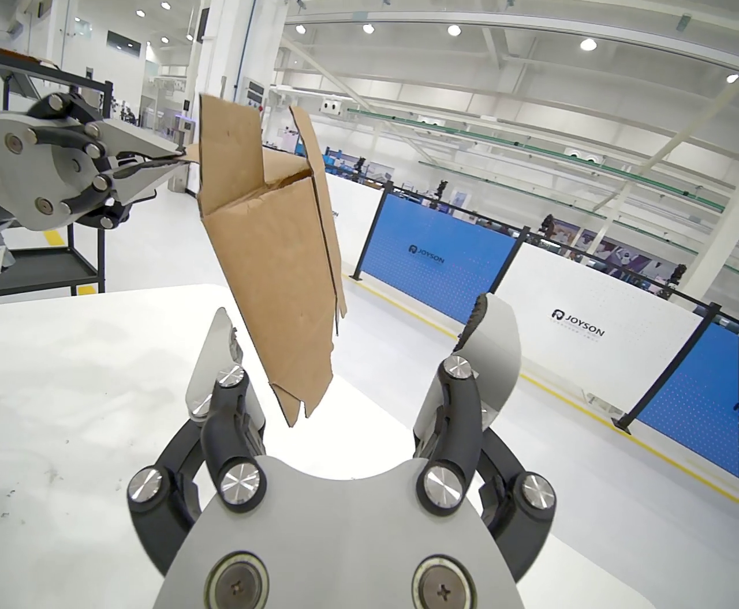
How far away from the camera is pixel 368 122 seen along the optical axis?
15.407 feet

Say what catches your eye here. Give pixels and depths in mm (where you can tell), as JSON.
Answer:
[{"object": "carton", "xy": [278, 270]}, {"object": "dark rack", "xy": [52, 254], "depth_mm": 1153}]

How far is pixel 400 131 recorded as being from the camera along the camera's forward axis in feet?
15.153

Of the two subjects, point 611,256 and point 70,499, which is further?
point 611,256

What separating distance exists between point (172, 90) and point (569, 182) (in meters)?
6.137

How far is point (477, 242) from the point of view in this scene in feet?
8.353

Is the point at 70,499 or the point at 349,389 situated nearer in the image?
the point at 70,499

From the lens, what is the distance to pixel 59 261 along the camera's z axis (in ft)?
3.700

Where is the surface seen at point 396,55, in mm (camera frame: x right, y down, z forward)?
(818, -3936, 4105)

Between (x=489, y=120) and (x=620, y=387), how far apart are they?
12.474ft

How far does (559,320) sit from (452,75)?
386.2 cm

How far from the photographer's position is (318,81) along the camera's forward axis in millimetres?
4745

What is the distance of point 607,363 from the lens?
2069 mm

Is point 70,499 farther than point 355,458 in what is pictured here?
No

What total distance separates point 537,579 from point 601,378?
263.1 cm

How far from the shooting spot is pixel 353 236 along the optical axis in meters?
3.381

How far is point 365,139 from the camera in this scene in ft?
15.546

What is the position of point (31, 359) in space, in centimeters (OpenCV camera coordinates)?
(-42.0, 7.4, 35.9)
